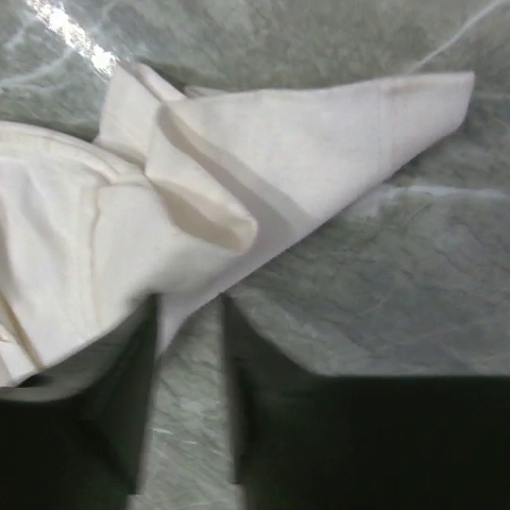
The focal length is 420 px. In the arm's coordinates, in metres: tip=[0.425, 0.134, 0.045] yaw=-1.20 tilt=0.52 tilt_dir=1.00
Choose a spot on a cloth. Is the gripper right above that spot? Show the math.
Cloth: pixel (12, 239)
Spot straight below the gripper: (192, 299)
Error right in the picture: about -0.084 m
Error up in the picture: about 0.009 m
Picture right, in the arm's axes = (cos(yaw), sin(yaw)) = (cos(-1.20), sin(-1.20)) = (0.362, -0.932)
Picture up, in the arm's axes = (-sin(yaw), cos(yaw)) = (0.932, 0.362)
Move = error right * picture right + error up * picture up = -0.084 * (0.362, -0.932) + 0.009 * (0.932, 0.362) = (-0.022, 0.082) m
Target = tip + move = (0.425, 0.134) + (-0.022, 0.082) = (0.403, 0.216) m
Length of the move = sqrt((-0.022)^2 + 0.082^2) = 0.085 m
Lined up (within 0.02 m)? 0.085 >= 0.02, so no
